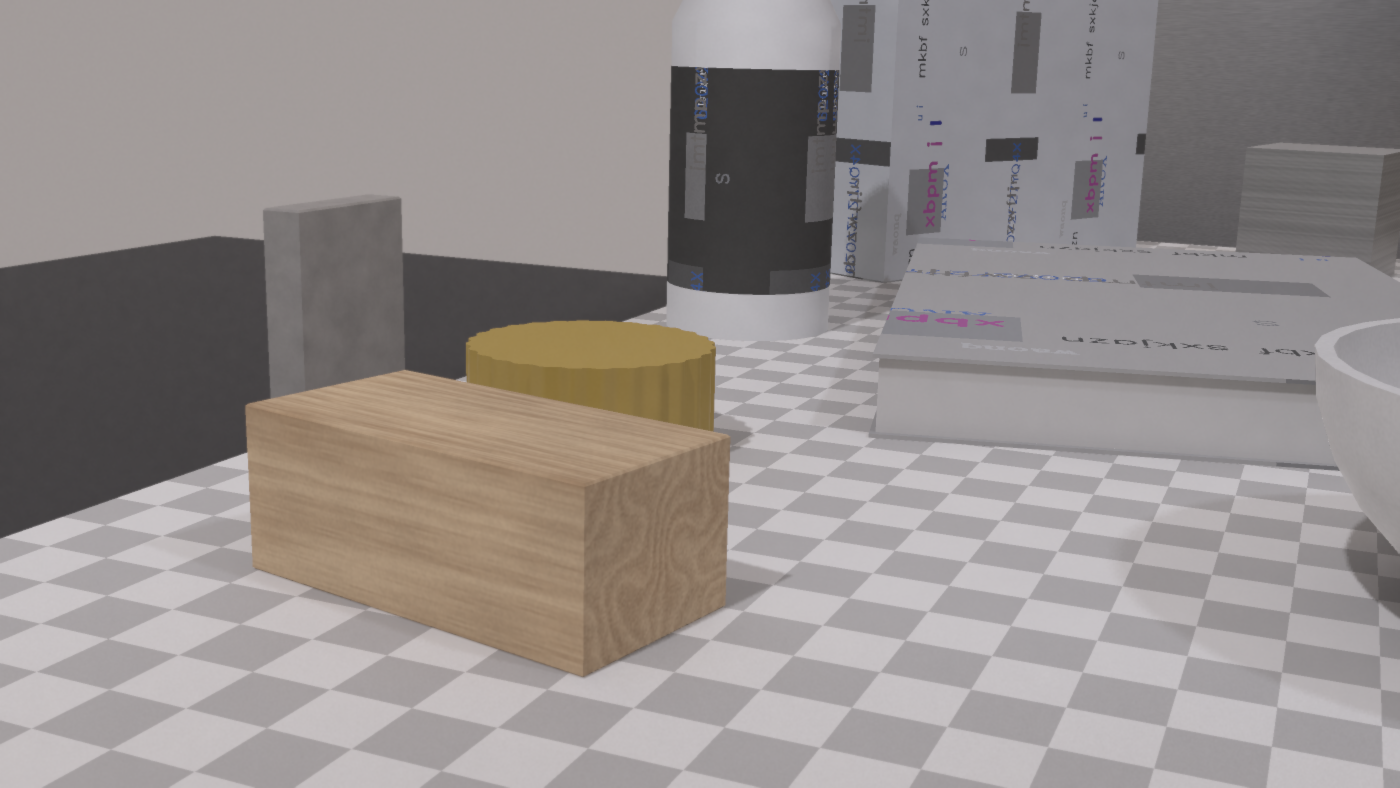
In this image, the depth of the cube located at (x=1321, y=202) is roughly 25 inches.
For the point at (x=1334, y=234) versus the block located at (x=492, y=513), the deeper object is the point at (x=1334, y=234).
The estimated distance from the point at (x=1150, y=164) to the cube located at (x=1321, y=202) is 51 inches.
The vector from the block located at (x=492, y=513) to the point at (x=80, y=566) has a length of 3 inches.
Weighing the point at (x=244, y=327) against the point at (x=314, y=530) for camera distance, the nearer is the point at (x=314, y=530).
